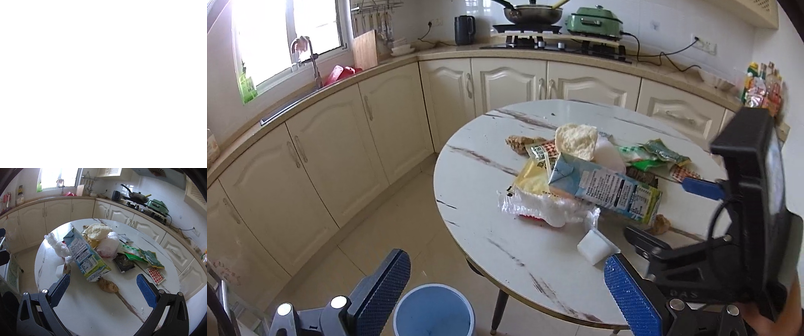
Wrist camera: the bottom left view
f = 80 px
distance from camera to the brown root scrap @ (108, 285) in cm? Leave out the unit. 13.9
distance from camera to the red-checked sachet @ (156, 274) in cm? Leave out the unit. 18.9
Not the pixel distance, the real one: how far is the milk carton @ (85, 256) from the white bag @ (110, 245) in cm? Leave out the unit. 8.6
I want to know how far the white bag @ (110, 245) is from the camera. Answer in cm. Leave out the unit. 19.6
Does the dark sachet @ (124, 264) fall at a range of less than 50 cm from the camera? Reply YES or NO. YES
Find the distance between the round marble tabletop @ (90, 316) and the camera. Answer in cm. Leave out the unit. 9.7
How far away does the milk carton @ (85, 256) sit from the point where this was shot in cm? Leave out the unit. 12.7
